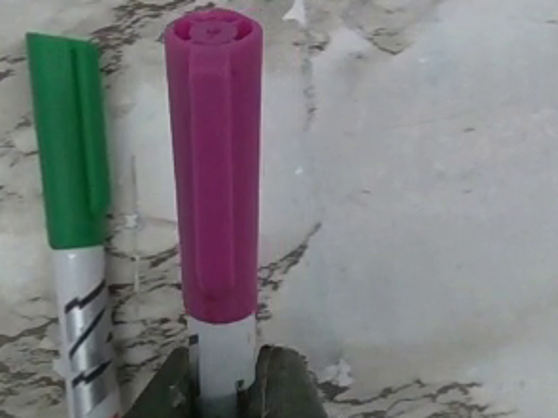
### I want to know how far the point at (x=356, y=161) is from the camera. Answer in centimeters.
~17.1 cm

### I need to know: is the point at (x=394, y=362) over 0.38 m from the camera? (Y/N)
N

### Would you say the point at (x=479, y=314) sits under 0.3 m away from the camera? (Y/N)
Y

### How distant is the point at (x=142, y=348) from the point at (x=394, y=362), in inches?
~2.1 in

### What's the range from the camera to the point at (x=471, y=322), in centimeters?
~17.4 cm

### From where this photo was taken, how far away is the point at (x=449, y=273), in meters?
~0.173 m

